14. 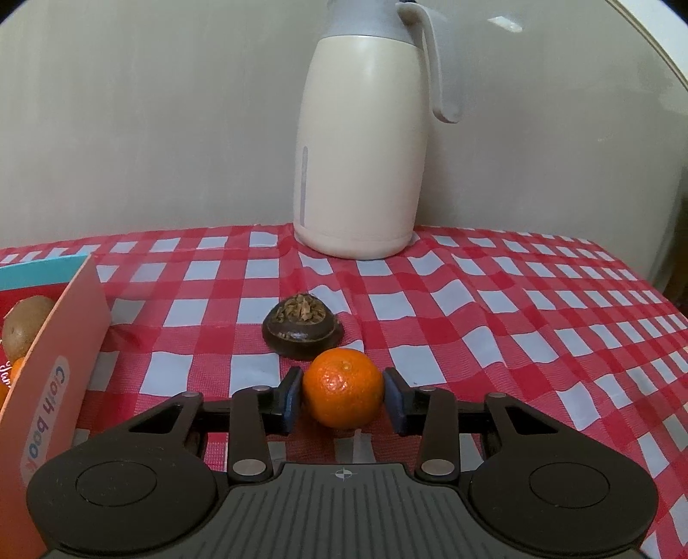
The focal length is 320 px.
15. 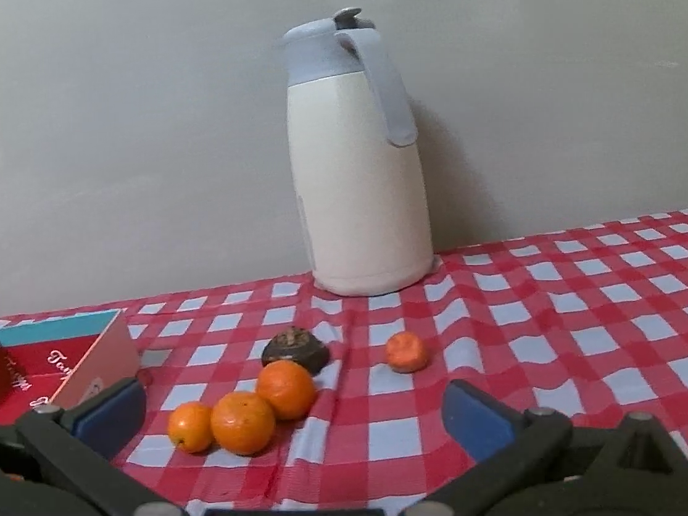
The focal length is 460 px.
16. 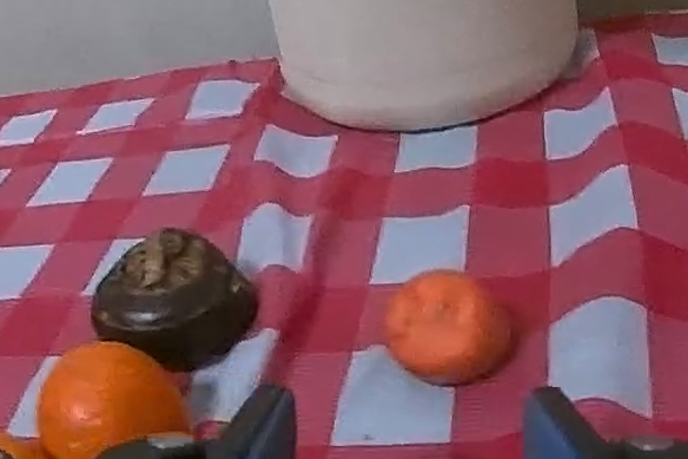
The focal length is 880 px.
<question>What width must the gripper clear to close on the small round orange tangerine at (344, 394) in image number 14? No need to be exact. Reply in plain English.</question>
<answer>The small round orange tangerine at (344, 394) in image number 14: about 3 centimeters.</answer>
